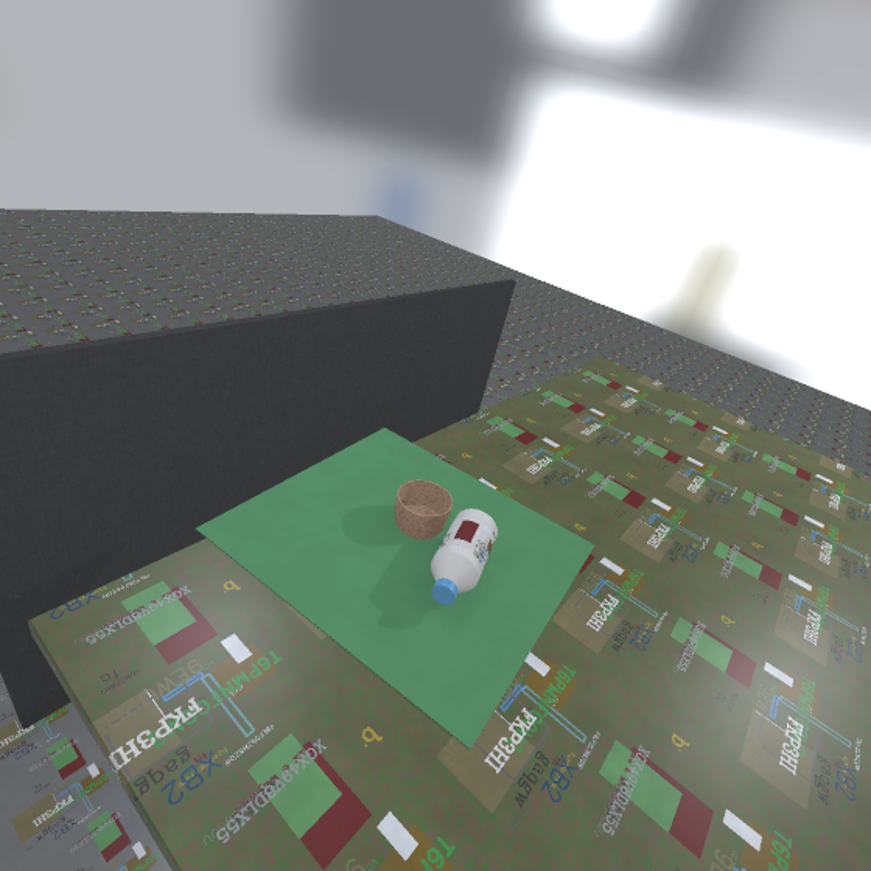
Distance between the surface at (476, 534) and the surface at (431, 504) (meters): 0.13
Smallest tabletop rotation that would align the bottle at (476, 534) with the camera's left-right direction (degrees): 69
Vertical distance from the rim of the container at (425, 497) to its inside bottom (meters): 0.04
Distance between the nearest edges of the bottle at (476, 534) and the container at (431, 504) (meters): 0.01
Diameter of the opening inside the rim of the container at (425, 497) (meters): 0.08
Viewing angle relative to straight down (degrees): 59
